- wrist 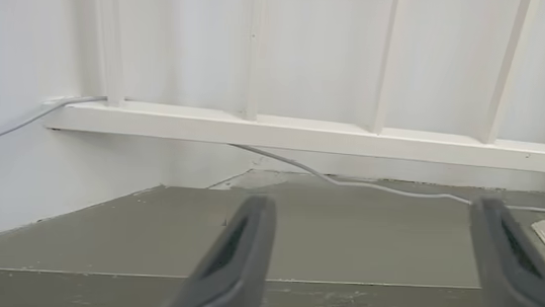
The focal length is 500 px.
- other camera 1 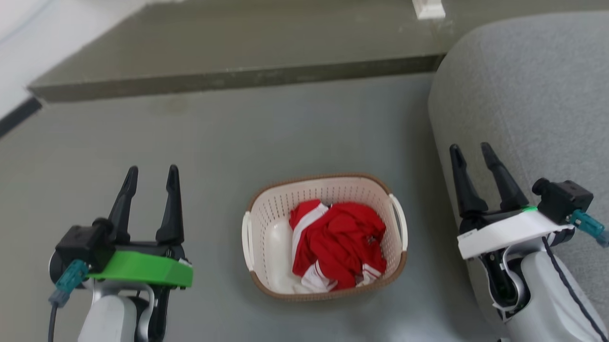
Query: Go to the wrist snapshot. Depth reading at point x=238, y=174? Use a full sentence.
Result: The range from the camera to point x=238, y=174 is 98.1 cm.
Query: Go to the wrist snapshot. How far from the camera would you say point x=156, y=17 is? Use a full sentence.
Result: Seen from the camera, point x=156, y=17 lies at a depth of 77.2 cm.
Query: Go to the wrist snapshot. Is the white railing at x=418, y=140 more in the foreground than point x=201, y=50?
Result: yes
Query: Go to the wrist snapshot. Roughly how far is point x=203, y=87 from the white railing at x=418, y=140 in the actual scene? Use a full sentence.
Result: From point x=203, y=87 to the white railing at x=418, y=140 it is 37.9 cm.
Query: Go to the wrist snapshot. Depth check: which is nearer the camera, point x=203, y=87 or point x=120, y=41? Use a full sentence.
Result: Checking point x=203, y=87 against point x=120, y=41, the one with less depth is point x=120, y=41.
